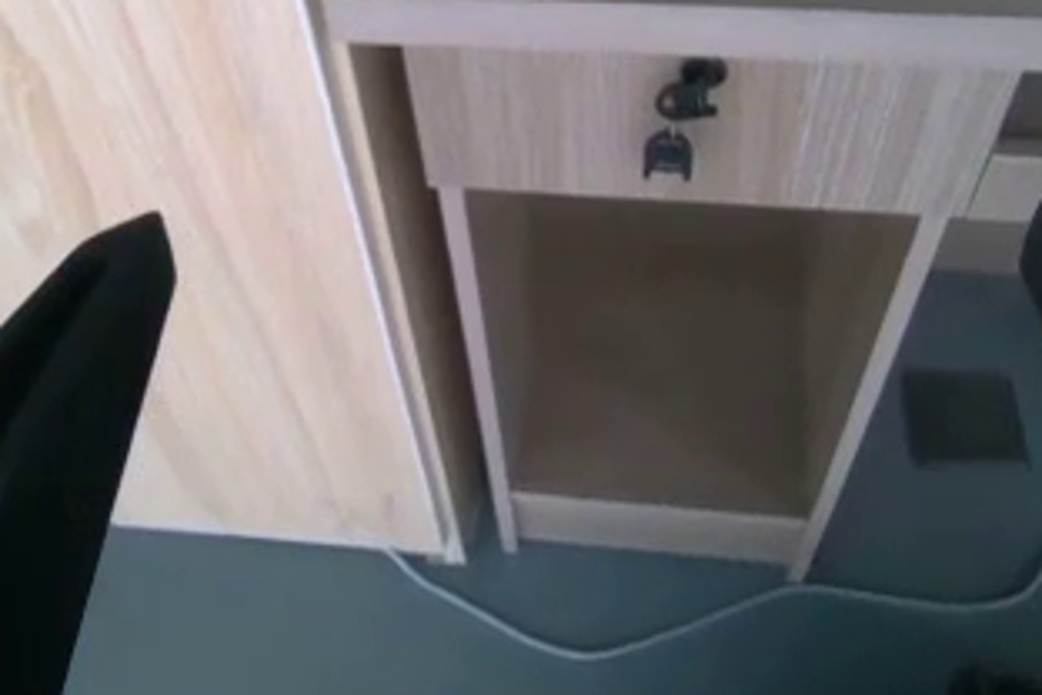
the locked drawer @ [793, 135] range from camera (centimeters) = 56.4
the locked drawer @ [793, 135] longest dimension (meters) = 0.296
